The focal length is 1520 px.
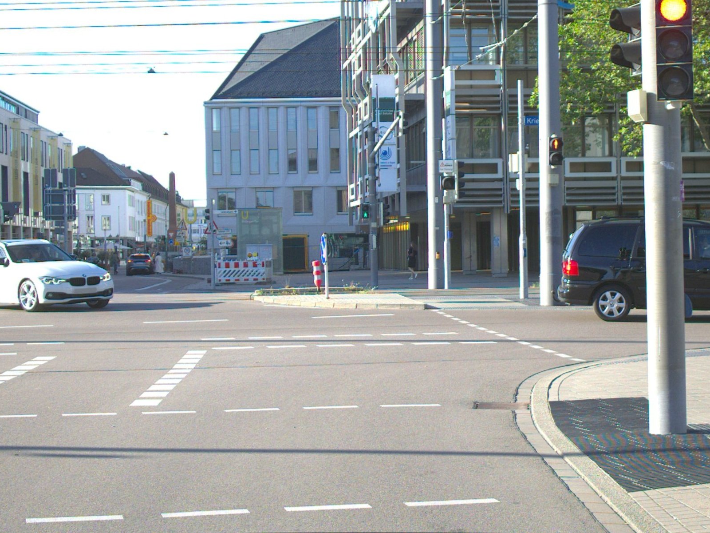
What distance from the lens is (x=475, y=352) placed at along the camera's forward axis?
64.5 feet

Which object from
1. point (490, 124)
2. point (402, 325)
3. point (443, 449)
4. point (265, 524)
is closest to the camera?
point (265, 524)

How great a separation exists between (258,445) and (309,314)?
656 inches

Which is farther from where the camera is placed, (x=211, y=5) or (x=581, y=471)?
(x=211, y=5)

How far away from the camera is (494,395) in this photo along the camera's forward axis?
568 inches

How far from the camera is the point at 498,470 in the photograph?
997cm

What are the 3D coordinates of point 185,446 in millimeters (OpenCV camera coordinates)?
(-1233, 1303, 11100)

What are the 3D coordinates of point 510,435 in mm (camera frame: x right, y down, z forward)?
(1198, 1292, 11727)

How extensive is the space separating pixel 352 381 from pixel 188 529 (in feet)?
26.2

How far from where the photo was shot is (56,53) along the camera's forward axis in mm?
33685

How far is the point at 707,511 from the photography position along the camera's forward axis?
27.6 feet

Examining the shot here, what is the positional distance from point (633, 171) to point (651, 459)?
57.0 m

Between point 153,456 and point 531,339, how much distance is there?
475 inches

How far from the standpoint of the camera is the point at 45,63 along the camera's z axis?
36590 millimetres

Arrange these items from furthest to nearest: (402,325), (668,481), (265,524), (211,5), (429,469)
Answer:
(211,5)
(402,325)
(429,469)
(668,481)
(265,524)

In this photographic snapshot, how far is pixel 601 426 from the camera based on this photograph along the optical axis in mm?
12213

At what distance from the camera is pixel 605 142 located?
231ft

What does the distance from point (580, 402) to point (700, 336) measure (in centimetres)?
930

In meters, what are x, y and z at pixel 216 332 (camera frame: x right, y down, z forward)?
(-2.19, 1.03, 24.11)

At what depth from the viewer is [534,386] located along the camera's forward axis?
15.4 meters

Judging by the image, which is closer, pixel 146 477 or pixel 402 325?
pixel 146 477

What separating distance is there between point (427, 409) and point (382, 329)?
34.8 ft

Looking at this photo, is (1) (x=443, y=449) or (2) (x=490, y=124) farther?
(2) (x=490, y=124)
